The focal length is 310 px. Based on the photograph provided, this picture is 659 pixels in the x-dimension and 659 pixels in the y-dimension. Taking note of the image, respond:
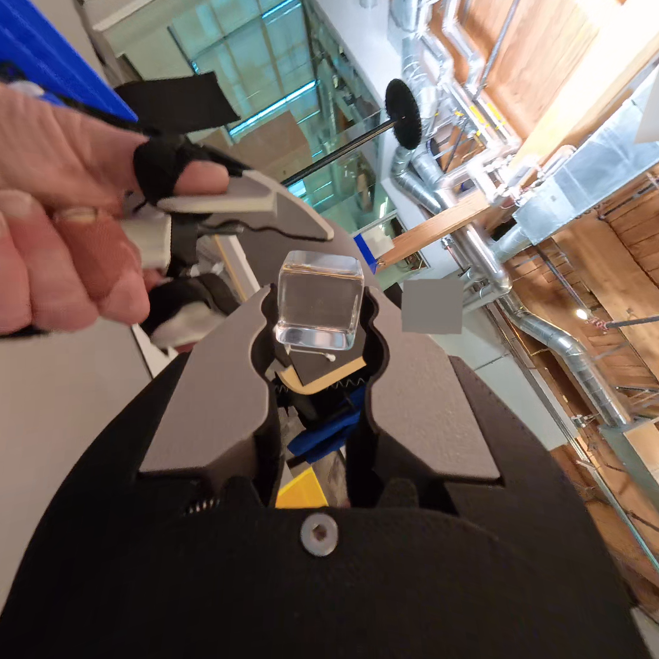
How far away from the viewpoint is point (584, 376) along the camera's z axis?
9.951ft

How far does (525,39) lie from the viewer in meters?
2.658

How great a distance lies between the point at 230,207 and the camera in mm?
142

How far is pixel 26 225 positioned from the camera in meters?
0.114

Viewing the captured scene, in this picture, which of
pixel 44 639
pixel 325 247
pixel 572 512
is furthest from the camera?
pixel 325 247

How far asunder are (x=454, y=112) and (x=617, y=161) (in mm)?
2285

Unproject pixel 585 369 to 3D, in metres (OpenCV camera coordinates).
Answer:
(2.344, 0.368, 3.008)

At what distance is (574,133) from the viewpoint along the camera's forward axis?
84.93 inches

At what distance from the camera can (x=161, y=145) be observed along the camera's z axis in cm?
13.8

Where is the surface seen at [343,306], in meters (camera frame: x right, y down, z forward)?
(0.005, -0.010, 0.138)

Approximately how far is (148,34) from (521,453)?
600.6 centimetres

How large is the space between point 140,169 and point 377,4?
4760 millimetres

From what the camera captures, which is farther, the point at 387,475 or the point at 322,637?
the point at 387,475

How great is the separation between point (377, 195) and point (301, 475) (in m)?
5.059

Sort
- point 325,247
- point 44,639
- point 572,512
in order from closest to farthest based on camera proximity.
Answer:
point 44,639 < point 572,512 < point 325,247

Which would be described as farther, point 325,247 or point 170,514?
point 325,247

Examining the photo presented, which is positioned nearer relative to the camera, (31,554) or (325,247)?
(31,554)

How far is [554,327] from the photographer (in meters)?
3.204

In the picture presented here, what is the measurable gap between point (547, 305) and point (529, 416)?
1.579 m

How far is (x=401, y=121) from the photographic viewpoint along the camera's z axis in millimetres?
1930

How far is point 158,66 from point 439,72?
404.8cm

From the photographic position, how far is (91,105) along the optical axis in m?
0.515

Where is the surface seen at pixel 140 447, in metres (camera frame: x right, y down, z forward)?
(-0.040, 0.025, 0.066)
